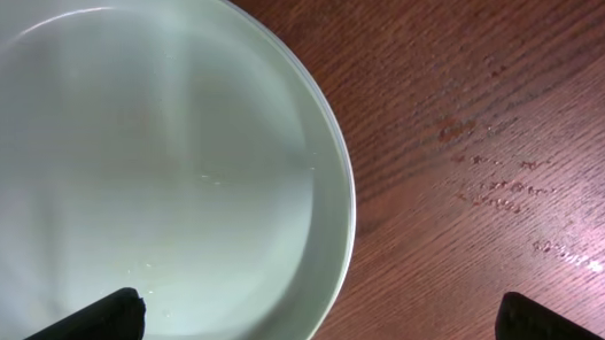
How far does the camera sit from the point at x=51, y=332?
a: 0.15 m
b: 0.03 m
c: 0.07 m
d: 0.31 m
c
Estimate how far from the lens the point at x=241, y=262 is.
a: 0.17 m
b: 0.80 m
c: 0.37 m
a
Length of the straight line joining the point at x=341, y=298 and the point at x=258, y=141?
a: 0.08 m
b: 0.05 m
a
Tell me how far into the scene the point at x=258, y=141 sits, measured from the camera.
a: 0.16 m
b: 0.35 m
c: 0.77 m
a
